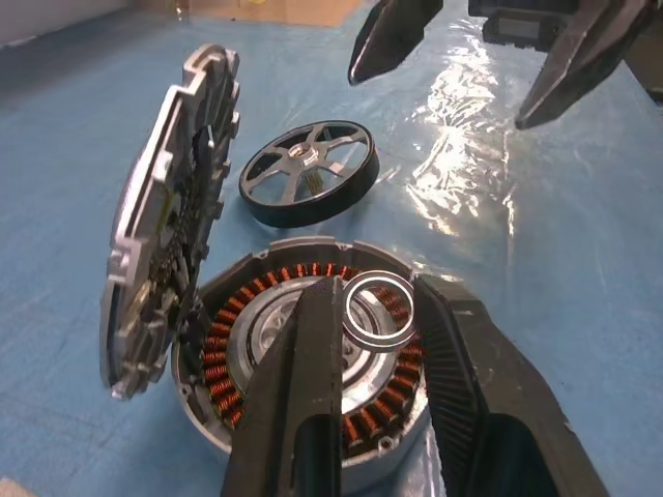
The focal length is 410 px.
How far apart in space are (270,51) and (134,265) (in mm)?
445

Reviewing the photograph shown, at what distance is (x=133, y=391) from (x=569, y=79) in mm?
153

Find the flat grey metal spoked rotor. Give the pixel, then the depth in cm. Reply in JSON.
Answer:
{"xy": [307, 172], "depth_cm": 23.2}

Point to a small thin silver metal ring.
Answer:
(377, 309)

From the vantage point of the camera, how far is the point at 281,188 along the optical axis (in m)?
0.235

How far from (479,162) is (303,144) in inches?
5.01

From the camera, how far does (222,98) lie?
0.104m

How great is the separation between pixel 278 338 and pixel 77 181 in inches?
10.27

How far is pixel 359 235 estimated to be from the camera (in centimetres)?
22.8

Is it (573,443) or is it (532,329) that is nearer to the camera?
(573,443)

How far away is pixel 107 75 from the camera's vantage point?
427 mm

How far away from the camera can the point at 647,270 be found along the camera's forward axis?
0.662 ft

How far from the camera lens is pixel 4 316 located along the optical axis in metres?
0.189

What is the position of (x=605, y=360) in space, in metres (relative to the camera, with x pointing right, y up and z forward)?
(0.114, -0.046, 0.165)

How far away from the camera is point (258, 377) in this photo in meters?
0.068

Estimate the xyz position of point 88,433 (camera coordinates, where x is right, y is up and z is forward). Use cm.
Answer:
(-9.0, -6.8, 14.9)

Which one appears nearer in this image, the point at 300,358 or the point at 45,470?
the point at 300,358

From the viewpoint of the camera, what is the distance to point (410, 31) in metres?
0.184

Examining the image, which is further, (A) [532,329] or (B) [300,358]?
(A) [532,329]
